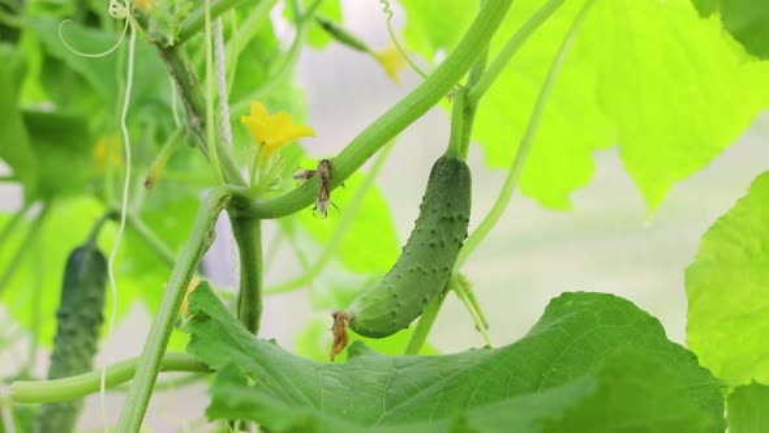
How much does the hanging cucumber at 419,256 measure along its longest side? Answer in a sentence.

I'd put the hanging cucumber at 419,256 at 8.9 centimeters.

Width of the hanging cucumber at 419,256 please. Answer in a sentence.

That'd be about 2.5 centimeters.

Depth estimate for the hanging cucumber at 419,256, please. Tell me briefly.

68.3 centimeters, roughly.

